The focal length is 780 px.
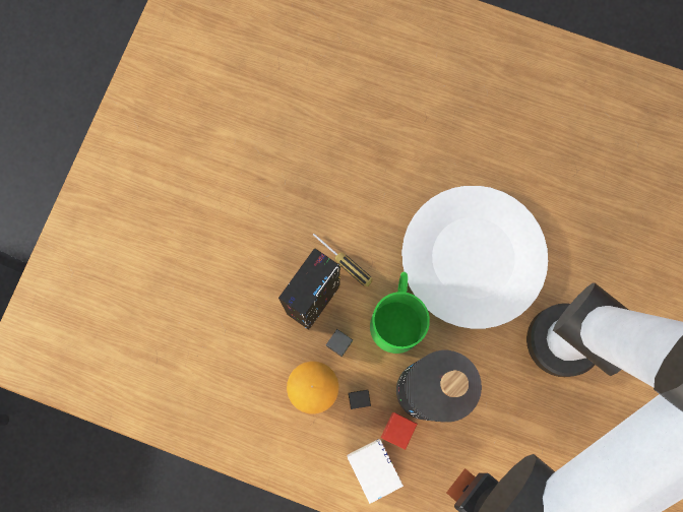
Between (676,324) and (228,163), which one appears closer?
(676,324)

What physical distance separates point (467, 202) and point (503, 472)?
41.7 centimetres

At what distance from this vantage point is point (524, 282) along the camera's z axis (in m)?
1.217

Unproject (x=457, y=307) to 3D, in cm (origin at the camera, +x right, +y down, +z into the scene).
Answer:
(17.9, 7.9, 121.0)

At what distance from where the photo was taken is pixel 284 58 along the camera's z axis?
51.15 inches

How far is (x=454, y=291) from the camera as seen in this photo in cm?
122.2

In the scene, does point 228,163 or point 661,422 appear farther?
point 228,163

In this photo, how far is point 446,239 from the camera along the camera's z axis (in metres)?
1.238

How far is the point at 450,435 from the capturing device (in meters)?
1.183

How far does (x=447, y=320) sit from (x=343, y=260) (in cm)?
18.5

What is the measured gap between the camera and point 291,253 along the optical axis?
123.6cm

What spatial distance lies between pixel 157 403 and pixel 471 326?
0.491 metres

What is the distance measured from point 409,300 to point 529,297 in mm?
192

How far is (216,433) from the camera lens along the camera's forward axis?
1181 mm

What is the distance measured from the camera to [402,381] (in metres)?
1.086

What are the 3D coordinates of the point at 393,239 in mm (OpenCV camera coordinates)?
(83, -27, 1241)

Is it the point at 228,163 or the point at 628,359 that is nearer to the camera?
the point at 628,359
